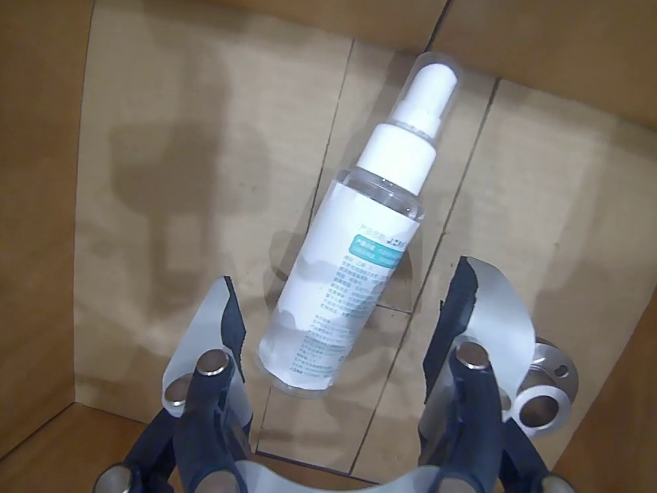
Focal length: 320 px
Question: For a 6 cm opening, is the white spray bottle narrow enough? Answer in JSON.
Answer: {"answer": true}

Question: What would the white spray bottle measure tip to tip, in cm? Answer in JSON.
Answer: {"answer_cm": 13.6}

